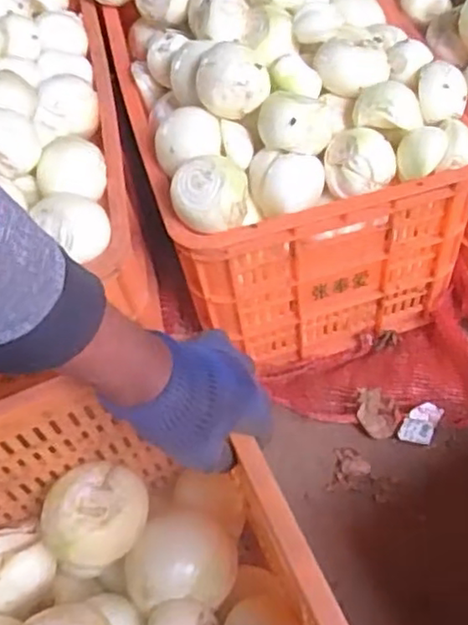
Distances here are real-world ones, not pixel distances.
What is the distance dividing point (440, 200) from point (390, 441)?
316 millimetres

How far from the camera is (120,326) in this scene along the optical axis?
43.8 centimetres

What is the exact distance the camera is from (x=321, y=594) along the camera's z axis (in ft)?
1.539

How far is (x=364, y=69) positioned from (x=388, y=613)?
0.607m

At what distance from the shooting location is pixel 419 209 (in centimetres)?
71.6

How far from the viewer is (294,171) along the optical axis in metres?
0.676

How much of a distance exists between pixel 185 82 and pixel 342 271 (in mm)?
274

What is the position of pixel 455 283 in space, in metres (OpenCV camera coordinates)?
(0.305, -0.040, 0.871)

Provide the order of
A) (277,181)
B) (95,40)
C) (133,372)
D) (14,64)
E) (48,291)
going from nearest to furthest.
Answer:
(48,291) → (133,372) → (277,181) → (14,64) → (95,40)

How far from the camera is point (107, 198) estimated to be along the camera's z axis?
2.319 feet

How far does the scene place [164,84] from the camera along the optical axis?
784mm

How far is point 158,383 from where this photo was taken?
0.462m

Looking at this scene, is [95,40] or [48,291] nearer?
[48,291]

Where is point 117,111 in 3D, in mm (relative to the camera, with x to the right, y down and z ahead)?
(-136, -243, 802)

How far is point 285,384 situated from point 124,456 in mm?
253

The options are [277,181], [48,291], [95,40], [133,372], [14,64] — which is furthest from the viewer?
[95,40]

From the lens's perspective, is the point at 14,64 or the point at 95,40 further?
the point at 95,40

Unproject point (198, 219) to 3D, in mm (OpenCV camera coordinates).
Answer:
(-33, -91, 648)

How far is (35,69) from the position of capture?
799 mm

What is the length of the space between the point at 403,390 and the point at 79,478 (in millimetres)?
409

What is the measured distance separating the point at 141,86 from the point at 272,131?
0.751 feet

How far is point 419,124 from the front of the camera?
673 millimetres
